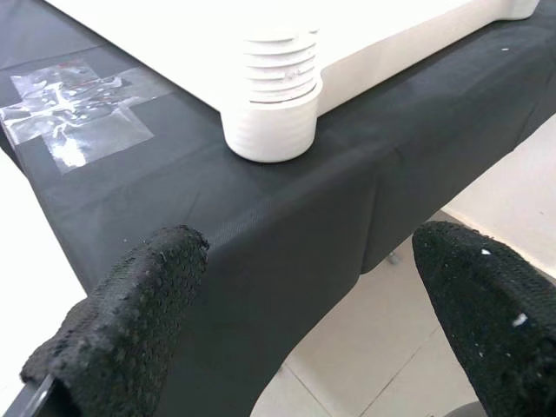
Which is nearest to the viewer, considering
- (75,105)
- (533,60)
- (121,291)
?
(121,291)

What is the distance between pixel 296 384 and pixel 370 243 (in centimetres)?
67.0

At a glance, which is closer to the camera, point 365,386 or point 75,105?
point 75,105

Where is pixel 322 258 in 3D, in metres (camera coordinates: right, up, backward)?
(0.026, -0.031, -0.221)

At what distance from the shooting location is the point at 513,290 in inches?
2.55

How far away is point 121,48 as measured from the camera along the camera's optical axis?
0.310 metres

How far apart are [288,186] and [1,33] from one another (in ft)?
1.173

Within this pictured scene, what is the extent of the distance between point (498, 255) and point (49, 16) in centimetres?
47.3

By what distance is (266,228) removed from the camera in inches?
7.04

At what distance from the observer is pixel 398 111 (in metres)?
0.245

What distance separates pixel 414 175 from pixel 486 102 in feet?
0.314

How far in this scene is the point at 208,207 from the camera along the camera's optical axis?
181 mm

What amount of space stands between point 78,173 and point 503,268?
21.0 centimetres

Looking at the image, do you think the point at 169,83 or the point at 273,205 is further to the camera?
the point at 169,83

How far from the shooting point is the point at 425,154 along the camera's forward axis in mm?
249

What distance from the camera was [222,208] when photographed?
0.591 feet

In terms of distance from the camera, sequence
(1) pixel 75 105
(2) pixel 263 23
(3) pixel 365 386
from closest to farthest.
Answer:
(2) pixel 263 23, (1) pixel 75 105, (3) pixel 365 386

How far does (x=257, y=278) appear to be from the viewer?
186 millimetres

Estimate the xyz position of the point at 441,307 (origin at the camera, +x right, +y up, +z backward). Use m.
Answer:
(0.040, -0.025, -0.088)

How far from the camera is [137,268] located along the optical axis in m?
0.071

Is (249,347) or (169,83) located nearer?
(249,347)

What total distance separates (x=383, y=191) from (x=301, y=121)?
0.082m

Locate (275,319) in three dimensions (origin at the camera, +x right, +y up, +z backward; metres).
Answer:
(-0.003, -0.065, -0.210)
